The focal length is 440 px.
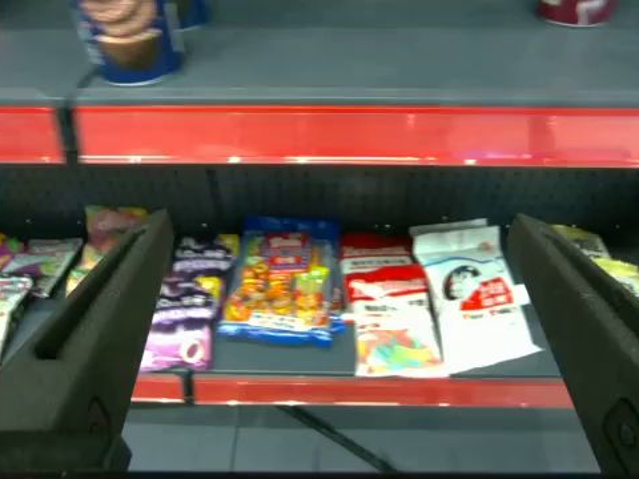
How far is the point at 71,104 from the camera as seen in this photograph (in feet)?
1.01

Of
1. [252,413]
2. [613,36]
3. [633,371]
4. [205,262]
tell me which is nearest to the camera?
[633,371]

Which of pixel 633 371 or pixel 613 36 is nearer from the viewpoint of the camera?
pixel 633 371

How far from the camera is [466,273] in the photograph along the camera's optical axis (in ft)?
2.17

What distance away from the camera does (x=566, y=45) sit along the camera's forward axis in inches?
14.51

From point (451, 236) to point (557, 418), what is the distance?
560 mm

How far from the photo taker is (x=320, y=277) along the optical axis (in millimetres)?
674

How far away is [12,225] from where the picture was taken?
31.32 inches

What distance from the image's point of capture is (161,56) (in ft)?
1.05

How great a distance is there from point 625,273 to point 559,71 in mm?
507

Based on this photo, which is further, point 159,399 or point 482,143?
point 159,399

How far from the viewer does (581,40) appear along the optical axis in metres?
0.38

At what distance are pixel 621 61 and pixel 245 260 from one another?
524 mm

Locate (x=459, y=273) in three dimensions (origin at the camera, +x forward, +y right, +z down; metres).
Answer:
(0.661, 0.211, 0.052)

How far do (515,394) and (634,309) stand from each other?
598mm

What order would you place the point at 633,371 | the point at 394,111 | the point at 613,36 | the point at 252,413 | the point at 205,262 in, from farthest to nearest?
1. the point at 252,413
2. the point at 205,262
3. the point at 613,36
4. the point at 394,111
5. the point at 633,371

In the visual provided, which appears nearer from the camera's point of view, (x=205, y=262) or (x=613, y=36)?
(x=613, y=36)

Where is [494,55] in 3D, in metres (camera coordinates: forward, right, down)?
(0.355, 0.141, -0.148)

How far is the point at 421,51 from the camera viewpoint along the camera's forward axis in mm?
365

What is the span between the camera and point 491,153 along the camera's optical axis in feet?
1.00

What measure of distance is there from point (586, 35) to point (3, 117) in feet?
1.56

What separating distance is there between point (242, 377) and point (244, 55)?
16.36 inches

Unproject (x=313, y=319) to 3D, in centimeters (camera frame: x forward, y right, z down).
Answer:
(62.1, -0.9, 11.6)
